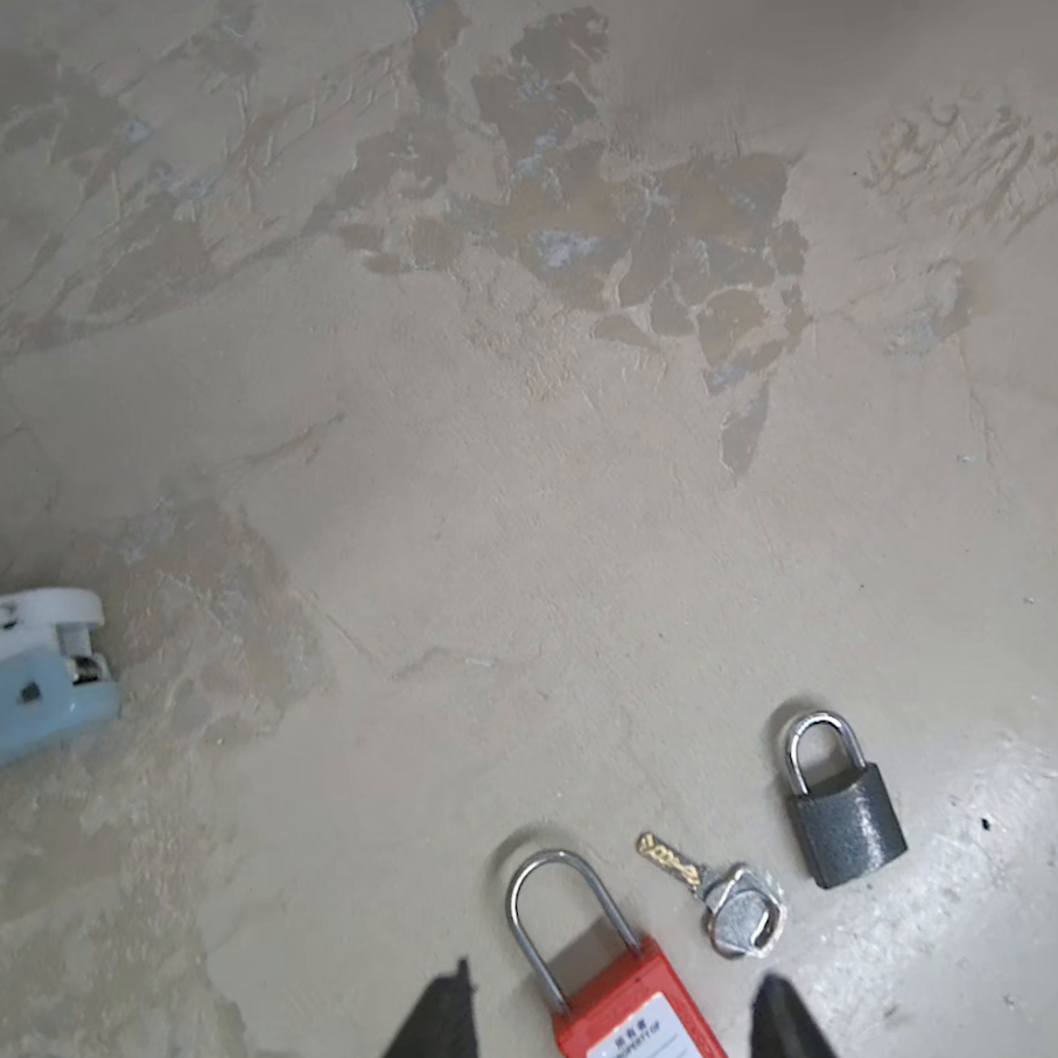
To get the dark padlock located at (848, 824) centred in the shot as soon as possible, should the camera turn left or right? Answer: Right.
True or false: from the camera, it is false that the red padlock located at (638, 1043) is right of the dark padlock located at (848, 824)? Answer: True.
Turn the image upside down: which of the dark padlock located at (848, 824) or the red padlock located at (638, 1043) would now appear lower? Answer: The dark padlock.
